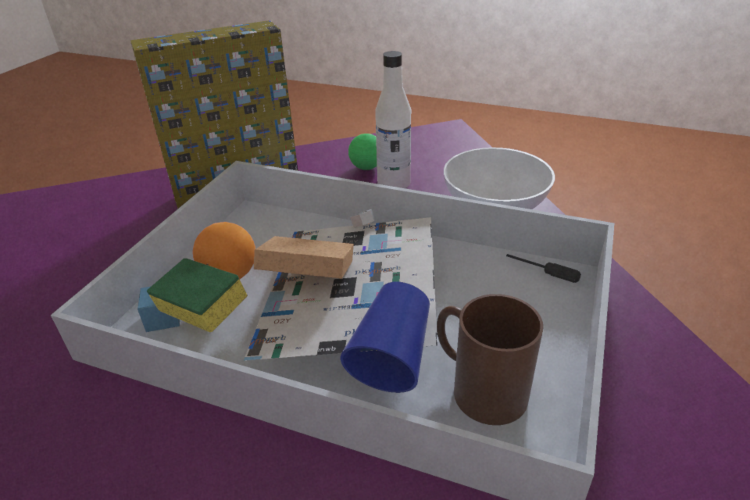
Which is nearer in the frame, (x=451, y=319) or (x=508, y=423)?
(x=508, y=423)

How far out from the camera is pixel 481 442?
508 mm

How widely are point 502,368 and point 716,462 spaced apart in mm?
237

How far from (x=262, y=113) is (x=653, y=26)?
7.917 feet

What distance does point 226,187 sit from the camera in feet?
3.068

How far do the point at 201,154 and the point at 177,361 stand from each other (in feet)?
1.393

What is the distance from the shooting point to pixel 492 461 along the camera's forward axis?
518mm

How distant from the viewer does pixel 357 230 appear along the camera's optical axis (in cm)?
84.7

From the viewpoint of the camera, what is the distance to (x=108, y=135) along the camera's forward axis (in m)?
2.991

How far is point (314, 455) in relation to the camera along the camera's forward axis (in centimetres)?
58.7

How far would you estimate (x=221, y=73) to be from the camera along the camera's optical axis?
34.41 inches

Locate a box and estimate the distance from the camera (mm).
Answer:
(217,101), 896 mm

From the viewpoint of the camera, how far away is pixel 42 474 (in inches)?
22.79

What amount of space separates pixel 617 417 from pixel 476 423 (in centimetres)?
15.3

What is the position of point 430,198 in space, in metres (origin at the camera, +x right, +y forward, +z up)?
(0.084, 0.852, 0.078)

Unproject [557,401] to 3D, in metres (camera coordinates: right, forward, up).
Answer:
(0.201, 0.628, -0.168)

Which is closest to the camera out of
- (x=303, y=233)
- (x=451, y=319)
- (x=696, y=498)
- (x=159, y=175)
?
(x=696, y=498)

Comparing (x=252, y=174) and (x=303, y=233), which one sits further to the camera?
(x=252, y=174)

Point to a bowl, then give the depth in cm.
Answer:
(499, 177), 100.1 cm
